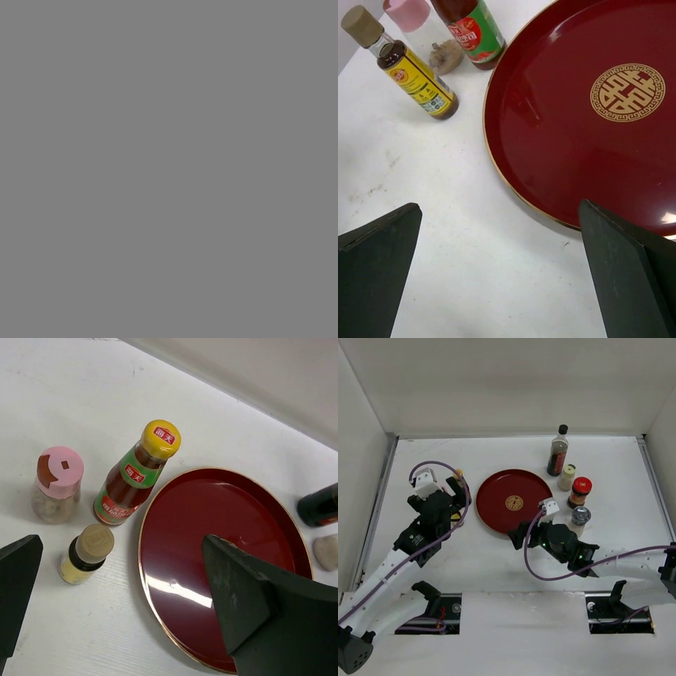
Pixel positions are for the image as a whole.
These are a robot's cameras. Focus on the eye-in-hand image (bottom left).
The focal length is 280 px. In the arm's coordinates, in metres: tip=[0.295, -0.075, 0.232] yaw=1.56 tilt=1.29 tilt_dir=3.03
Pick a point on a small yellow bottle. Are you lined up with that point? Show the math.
Small yellow bottle: at (86, 554)
Where the gripper would land if it went straight down: (67, 587)
Gap right in the picture ~ -0.003 m
Gap up in the picture ~ 0.012 m
Picture right, in the arm's axes = (cos(yaw), sin(yaw)) = (cos(1.56), sin(1.56)) = (0.011, 1.000)
Picture up, in the arm's axes = (-sin(yaw), cos(yaw)) = (-1.000, 0.011)
Move = gap right * picture right + gap up * picture up = -0.003 * (0.011, 1.000) + 0.012 * (-1.000, 0.011) = (-0.012, -0.003) m
New position = tip + move = (0.295, -0.075) + (-0.012, -0.003) = (0.283, -0.078) m
Length of the move = sqrt((-0.012)**2 + (-0.003)**2) = 0.012 m
Lined up (within 0.02 m)? 0.012 < 0.02, so yes
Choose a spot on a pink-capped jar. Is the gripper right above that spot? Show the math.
Pink-capped jar: at (57, 484)
Where the gripper would land if it went straight down: (67, 587)
Gap right in the picture ~ -0.030 m
Gap up in the picture ~ 0.088 m
Picture right, in the arm's axes = (cos(yaw), sin(yaw)) = (cos(1.56), sin(1.56)) = (0.011, 1.000)
Picture up, in the arm's axes = (-sin(yaw), cos(yaw)) = (-1.000, 0.011)
Move = gap right * picture right + gap up * picture up = -0.030 * (0.011, 1.000) + 0.088 * (-1.000, 0.011) = (-0.088, -0.029) m
New position = tip + move = (0.295, -0.075) + (-0.088, -0.029) = (0.207, -0.104) m
Length of the move = sqrt((-0.088)**2 + (-0.029)**2) = 0.093 m
Lined up (within 0.02 m)? 0.093 >= 0.02, so no
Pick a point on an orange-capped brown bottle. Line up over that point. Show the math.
Orange-capped brown bottle: at (136, 475)
Where the gripper would land if it went straight down: (67, 587)
Gap right in the picture ~ 0.039 m
Gap up in the picture ~ 0.089 m
Picture right, in the arm's axes = (cos(yaw), sin(yaw)) = (cos(1.56), sin(1.56)) = (0.011, 1.000)
Picture up, in the arm's axes = (-sin(yaw), cos(yaw)) = (-1.000, 0.011)
Move = gap right * picture right + gap up * picture up = 0.039 * (0.011, 1.000) + 0.089 * (-1.000, 0.011) = (-0.089, 0.040) m
New position = tip + move = (0.295, -0.075) + (-0.089, 0.040) = (0.206, -0.035) m
Length of the move = sqrt((-0.089)**2 + 0.040**2) = 0.098 m
Lined up before the move (within 0.02 m)? 0.098 >= 0.02, so no
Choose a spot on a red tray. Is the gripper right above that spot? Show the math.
Red tray: at (191, 528)
Where the gripper would land if it went straight down: (67, 587)
Gap right in the picture ~ 0.180 m
Gap up in the picture ~ 0.095 m
Picture right, in the arm's axes = (cos(yaw), sin(yaw)) = (cos(1.56), sin(1.56)) = (0.011, 1.000)
Picture up, in the arm's axes = (-sin(yaw), cos(yaw)) = (-1.000, 0.011)
Move = gap right * picture right + gap up * picture up = 0.180 * (0.011, 1.000) + 0.095 * (-1.000, 0.011) = (-0.093, 0.181) m
New position = tip + move = (0.295, -0.075) + (-0.093, 0.181) = (0.202, 0.106) m
Length of the move = sqrt((-0.093)**2 + 0.181**2) = 0.203 m
Lined up (within 0.02 m)? 0.203 >= 0.02, so no
